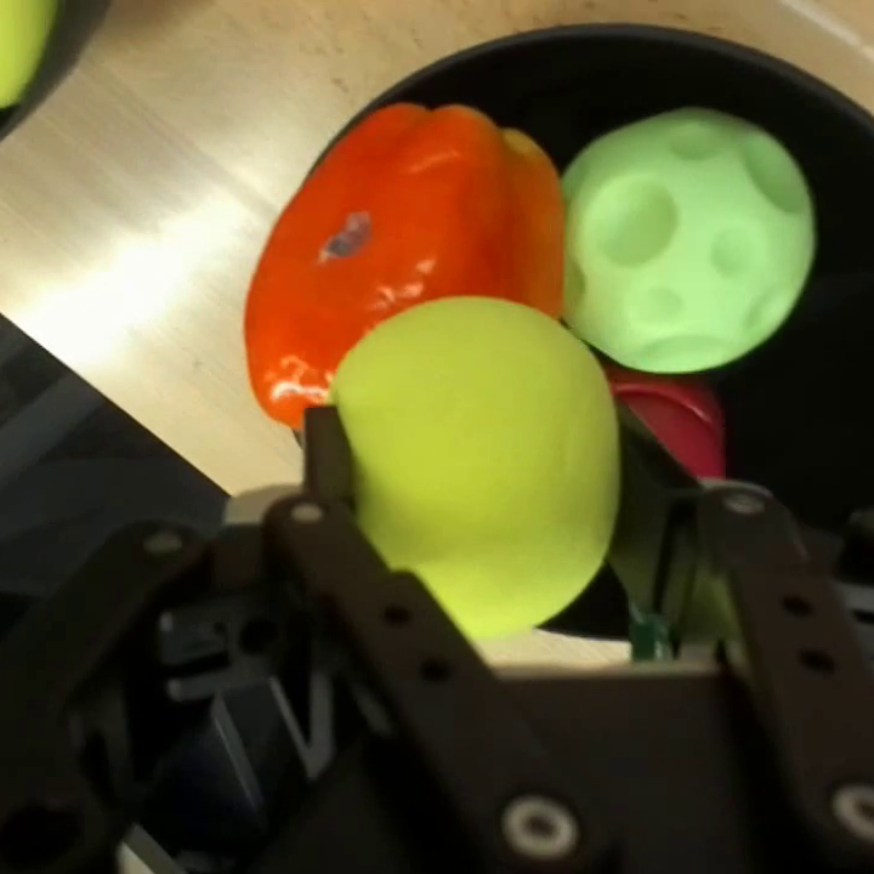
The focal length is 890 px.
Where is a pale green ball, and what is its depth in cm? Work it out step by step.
Location: (691, 243)
Endpoints: (686, 108), (691, 373)
Span in pixels = sqrt((691 - 686)^2 + (373 - 108)^2) = 265 px
Physical span ≈ 5.9 cm
Depth = focal length * physical span / span in pixels = 890 * 5.9 / 265 = 19.8 cm
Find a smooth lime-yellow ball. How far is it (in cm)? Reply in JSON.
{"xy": [472, 474], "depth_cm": 14.1}
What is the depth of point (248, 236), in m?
0.32
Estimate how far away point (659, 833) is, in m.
0.07
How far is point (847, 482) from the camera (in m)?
0.25
